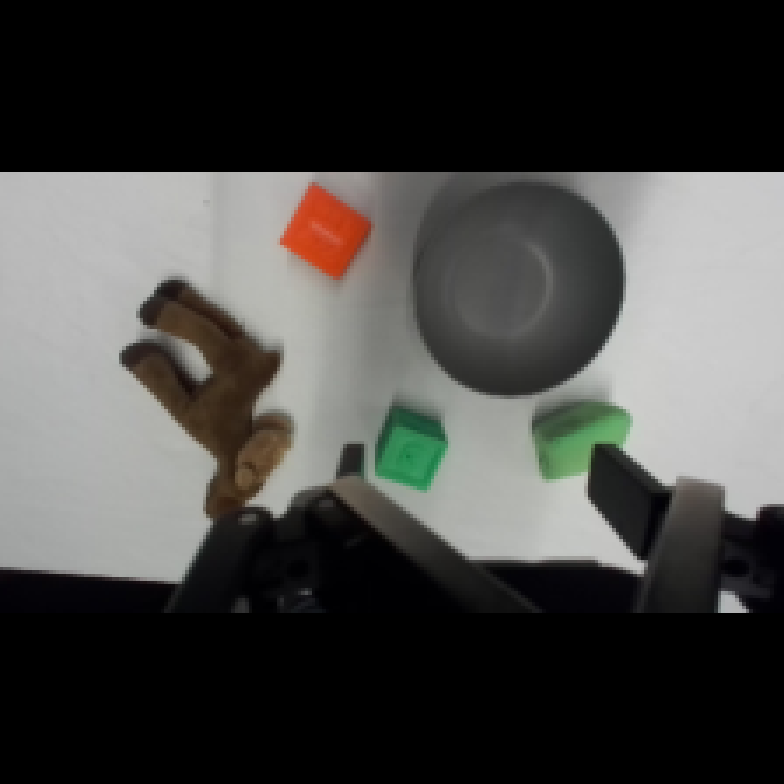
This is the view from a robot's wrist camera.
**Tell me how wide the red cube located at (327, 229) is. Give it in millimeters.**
55 millimeters

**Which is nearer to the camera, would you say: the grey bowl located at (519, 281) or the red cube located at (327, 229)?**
the red cube

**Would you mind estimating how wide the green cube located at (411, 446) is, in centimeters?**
6 centimeters

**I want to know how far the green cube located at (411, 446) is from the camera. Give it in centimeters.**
40 centimeters

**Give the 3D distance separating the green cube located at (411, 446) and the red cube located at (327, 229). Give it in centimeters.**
21 centimeters

